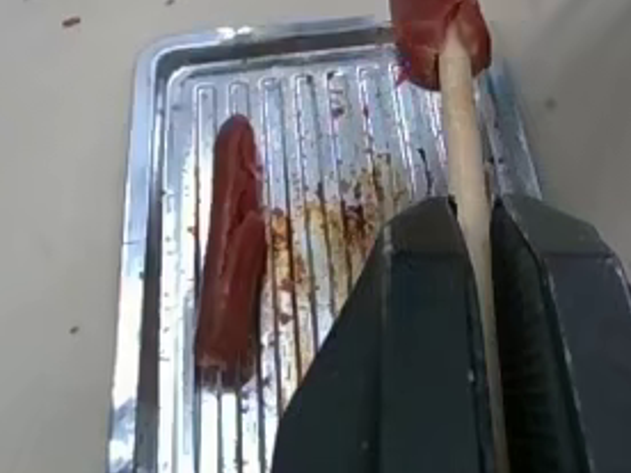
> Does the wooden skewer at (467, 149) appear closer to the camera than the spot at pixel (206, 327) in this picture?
Yes
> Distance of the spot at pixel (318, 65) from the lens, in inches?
13.6
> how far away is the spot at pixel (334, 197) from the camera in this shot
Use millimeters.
311
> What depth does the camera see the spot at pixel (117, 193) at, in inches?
13.1
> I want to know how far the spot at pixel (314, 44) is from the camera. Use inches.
13.6
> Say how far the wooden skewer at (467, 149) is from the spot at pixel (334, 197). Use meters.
0.204
